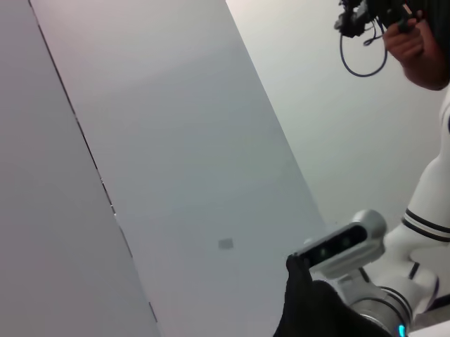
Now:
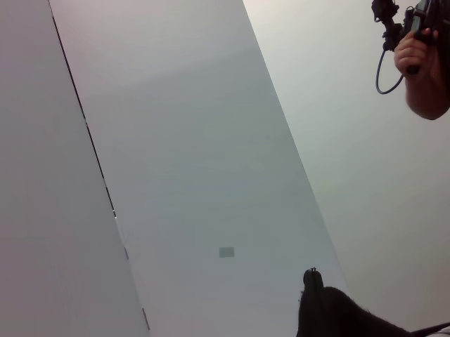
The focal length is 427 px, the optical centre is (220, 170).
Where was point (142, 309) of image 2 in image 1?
[147, 302]
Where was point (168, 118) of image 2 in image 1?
[159, 116]
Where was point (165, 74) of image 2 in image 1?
[154, 73]
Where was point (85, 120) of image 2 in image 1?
[79, 123]
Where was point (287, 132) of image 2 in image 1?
[276, 123]
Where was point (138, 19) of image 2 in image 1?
[124, 20]
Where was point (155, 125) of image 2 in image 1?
[148, 124]
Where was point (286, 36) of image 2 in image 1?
[273, 20]
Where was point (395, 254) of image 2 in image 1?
[392, 230]
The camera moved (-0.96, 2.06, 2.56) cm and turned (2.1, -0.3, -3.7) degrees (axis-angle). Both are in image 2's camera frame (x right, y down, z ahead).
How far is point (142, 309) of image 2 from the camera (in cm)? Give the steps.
In image 1: (147, 302)
Lens distortion: small
With the camera's turn undone = (147, 302) rotated by (-2.1, 0.3, 3.7) degrees = (139, 314)
Disparity in y = 314 − 309 = 5 px, too small to triangulate
Estimated depth ≈ 89.3 cm
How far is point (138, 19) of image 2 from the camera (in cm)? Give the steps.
In image 1: (124, 20)
Lens distortion: small
With the camera's turn undone = (124, 20) rotated by (-2.1, 0.3, 3.7) degrees = (137, 32)
Disparity in y = 32 − 19 = 13 px
Pixels from centre = 32 − 170 = -138 px
Depth = (focal length × move down − pixels from centre × move ahead) ÷ disparity = (427 × 2.06 − (-138) × 2.56) ÷ 13 = (879.62 − (-353.28)) ÷ 13 = 1232.9 ÷ 13 = 94.8 cm
